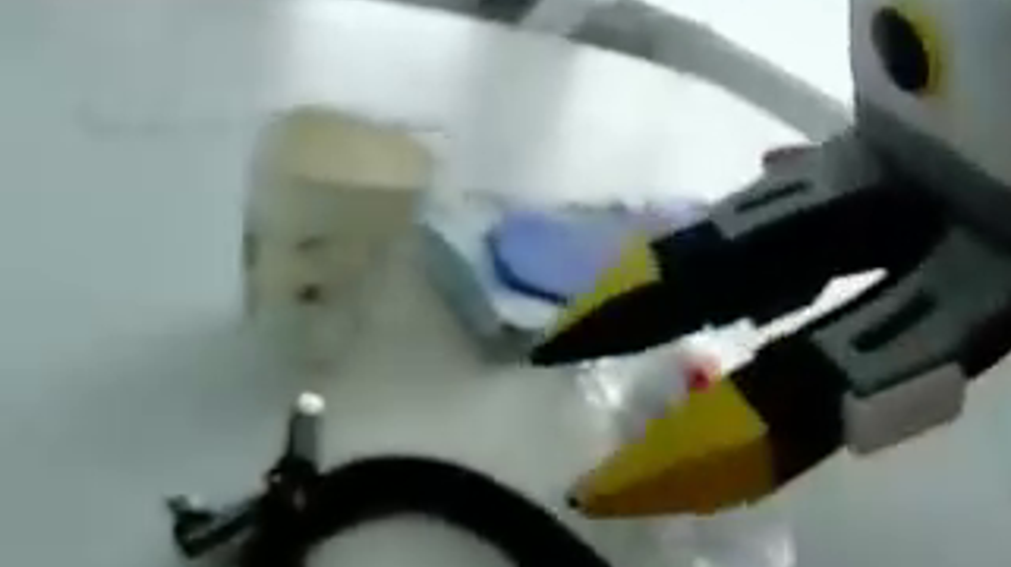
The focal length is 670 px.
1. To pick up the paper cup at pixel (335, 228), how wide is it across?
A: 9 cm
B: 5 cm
B: 5 cm
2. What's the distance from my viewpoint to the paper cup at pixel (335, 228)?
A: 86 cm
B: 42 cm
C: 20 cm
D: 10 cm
C: 20 cm
